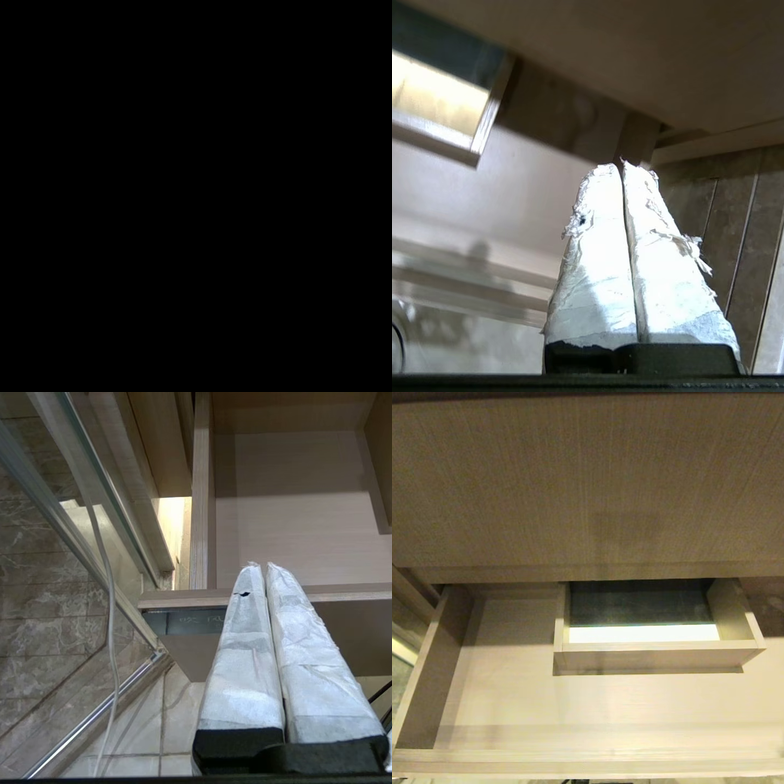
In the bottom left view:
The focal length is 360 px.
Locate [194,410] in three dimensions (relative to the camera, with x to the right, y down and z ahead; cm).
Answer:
(-0.1, -21.9, 44.0)

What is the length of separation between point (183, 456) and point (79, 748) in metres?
0.460

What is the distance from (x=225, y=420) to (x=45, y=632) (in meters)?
0.466

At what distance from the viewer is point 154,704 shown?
23.33 inches

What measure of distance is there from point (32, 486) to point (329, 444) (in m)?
0.432

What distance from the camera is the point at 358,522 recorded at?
450 mm

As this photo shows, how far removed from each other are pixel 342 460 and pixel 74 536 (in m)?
0.397

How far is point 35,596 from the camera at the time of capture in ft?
2.250

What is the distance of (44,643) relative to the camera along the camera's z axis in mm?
635

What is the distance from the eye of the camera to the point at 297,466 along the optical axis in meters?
0.508

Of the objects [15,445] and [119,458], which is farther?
[119,458]

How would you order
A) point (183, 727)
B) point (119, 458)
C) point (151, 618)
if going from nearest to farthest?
point (151, 618)
point (119, 458)
point (183, 727)

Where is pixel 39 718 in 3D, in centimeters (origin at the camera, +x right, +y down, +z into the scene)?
(-24.4, 20.5, 57.2)

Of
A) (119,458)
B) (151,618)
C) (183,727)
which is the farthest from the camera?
(183,727)

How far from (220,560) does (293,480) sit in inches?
6.75

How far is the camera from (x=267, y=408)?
506 millimetres

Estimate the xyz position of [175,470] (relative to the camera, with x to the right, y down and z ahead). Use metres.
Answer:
(-0.028, -0.170, 0.518)

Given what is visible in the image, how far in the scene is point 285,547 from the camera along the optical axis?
44.7cm

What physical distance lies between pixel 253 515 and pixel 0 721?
502 millimetres

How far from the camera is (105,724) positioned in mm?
561

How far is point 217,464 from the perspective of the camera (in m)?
0.522

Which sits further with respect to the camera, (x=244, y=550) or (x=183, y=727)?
(x=183, y=727)

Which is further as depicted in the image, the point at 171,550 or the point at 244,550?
the point at 171,550
